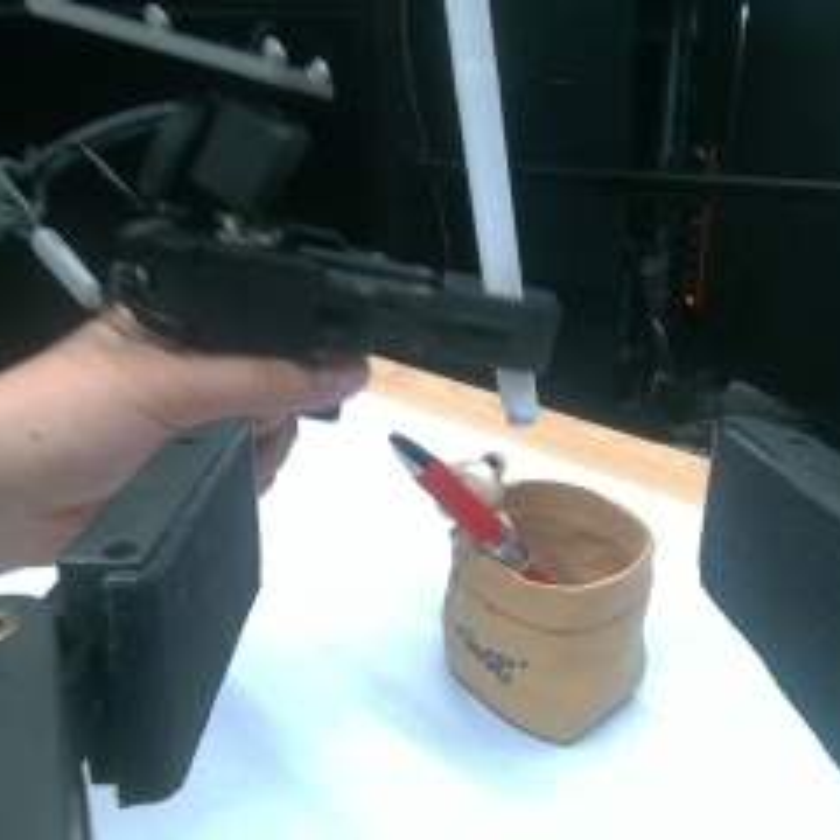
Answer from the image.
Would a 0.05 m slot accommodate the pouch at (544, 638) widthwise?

No.

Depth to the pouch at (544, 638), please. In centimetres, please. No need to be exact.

27 cm.

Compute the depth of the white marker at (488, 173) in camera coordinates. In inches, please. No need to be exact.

9 in.

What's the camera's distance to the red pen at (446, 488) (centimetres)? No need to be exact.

26 cm.

